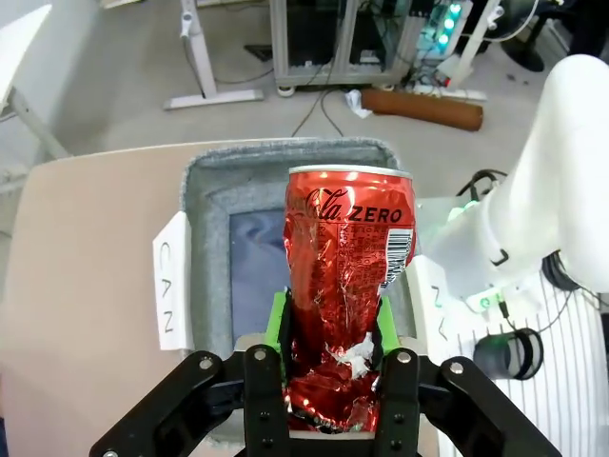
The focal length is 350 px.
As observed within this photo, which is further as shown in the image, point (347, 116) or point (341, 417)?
point (347, 116)

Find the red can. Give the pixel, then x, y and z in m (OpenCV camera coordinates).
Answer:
(347, 258), at (0.015, 0.009, 0.119)

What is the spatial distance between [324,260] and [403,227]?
0.031m

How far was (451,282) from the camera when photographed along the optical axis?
52.0 cm

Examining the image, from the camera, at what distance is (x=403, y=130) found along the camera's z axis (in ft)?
4.923

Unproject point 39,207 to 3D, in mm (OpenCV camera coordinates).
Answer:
(-418, -42, 431)

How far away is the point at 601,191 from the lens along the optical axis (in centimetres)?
19.6

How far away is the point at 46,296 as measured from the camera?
1.254 feet

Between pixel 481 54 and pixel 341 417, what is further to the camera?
pixel 481 54

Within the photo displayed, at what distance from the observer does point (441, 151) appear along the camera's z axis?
146.3 centimetres

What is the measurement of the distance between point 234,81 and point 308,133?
1.691 feet

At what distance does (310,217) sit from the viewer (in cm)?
12.0

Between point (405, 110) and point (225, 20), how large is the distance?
1252mm

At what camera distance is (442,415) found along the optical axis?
0.099m

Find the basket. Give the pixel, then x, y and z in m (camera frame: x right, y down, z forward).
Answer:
(284, 152), at (-0.021, -0.087, 0.365)

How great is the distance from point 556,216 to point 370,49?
4.707ft

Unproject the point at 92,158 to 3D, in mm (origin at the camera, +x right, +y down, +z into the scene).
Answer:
(-332, -117, 463)

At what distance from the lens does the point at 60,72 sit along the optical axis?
1.547 metres

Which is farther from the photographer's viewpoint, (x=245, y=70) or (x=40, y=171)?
(x=245, y=70)
